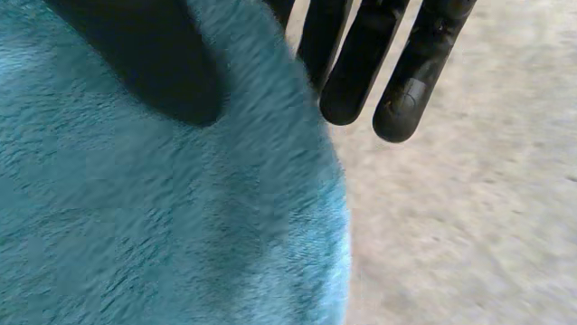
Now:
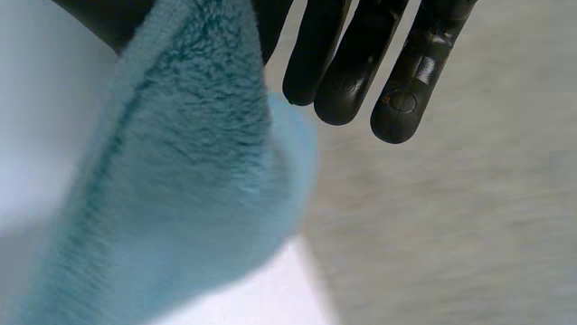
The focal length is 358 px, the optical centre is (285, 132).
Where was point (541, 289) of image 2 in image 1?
out of view
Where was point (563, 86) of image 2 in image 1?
[570, 160]
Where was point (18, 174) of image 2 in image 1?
out of view
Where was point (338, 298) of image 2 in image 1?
out of view
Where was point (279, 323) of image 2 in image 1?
out of view
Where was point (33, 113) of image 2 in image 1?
out of view
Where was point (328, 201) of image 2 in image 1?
out of view
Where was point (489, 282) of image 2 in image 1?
out of view
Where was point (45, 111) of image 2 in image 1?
out of view
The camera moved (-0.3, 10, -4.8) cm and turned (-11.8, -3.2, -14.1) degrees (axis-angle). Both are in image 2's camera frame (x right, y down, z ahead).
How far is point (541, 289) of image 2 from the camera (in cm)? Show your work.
Same point in image 1: out of view, so can't triangulate
Estimated depth ≈ 51.5 cm
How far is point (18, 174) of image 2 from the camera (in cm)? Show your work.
Same point in image 1: out of view, so can't triangulate
Estimated depth ≈ 27.8 cm
